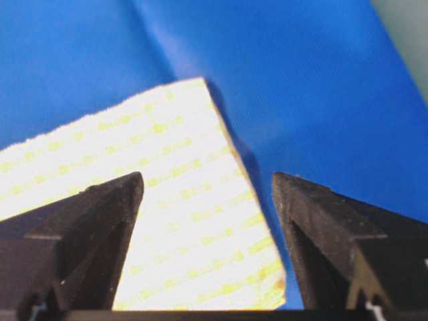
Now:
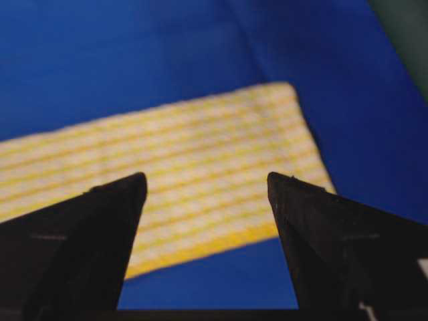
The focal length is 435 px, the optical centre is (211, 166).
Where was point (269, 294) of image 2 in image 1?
out of view
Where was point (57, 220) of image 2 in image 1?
on the gripper
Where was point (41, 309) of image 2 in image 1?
on the gripper
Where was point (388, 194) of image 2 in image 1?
hidden
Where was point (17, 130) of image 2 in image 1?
out of view
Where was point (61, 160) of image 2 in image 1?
out of view
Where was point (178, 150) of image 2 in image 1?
hidden
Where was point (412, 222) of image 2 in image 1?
on the gripper
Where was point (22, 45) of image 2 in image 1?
out of view
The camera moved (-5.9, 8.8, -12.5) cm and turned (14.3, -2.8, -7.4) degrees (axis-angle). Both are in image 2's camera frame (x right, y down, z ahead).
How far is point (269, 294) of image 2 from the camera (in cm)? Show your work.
Same point in image 1: out of view, so can't triangulate
Estimated depth ~ 30.8 cm
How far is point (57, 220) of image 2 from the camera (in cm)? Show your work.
Same point in image 1: it moves with the camera, so can't triangulate
Estimated depth ~ 9.7 cm
